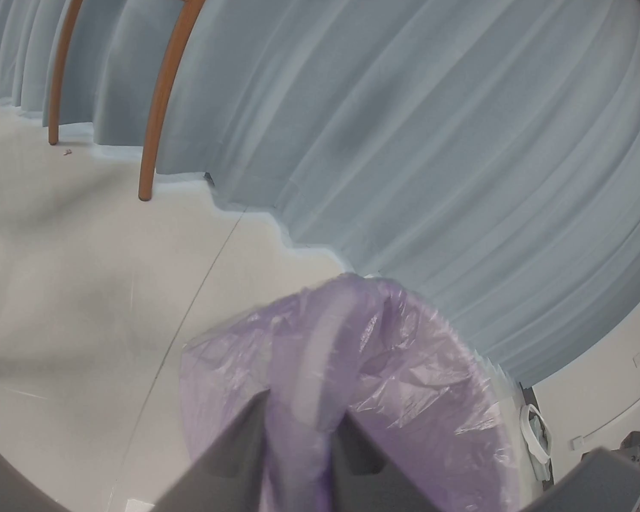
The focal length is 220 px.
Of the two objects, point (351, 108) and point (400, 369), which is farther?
point (351, 108)

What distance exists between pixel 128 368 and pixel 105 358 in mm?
32

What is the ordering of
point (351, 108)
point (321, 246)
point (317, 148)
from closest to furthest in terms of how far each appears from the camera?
point (351, 108) → point (317, 148) → point (321, 246)

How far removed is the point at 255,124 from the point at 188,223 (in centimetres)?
23.8

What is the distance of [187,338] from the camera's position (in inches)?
10.35

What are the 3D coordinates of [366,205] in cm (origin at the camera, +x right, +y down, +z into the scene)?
(12.2, -13.1, 57.2)

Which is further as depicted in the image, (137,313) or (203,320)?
(203,320)

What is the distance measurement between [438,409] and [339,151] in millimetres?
467

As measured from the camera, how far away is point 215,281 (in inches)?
14.13

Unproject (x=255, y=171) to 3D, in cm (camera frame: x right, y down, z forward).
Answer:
(-13.6, -18.6, 45.4)

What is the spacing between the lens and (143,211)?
0.349 m

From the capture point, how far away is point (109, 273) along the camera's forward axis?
0.237m

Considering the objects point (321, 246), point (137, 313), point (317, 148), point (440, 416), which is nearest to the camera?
point (440, 416)

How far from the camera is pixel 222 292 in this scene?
351 mm

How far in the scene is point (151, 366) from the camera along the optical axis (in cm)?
20.7

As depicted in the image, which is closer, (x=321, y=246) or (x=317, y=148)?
(x=317, y=148)

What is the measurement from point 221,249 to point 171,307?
168mm

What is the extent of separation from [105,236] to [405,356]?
0.448m

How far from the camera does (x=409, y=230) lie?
530 mm

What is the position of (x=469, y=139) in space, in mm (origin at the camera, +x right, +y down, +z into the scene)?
(342, -264, 432)

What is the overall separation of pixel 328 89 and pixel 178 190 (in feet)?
1.297

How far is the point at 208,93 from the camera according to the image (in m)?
0.356

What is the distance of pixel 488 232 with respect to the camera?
536mm
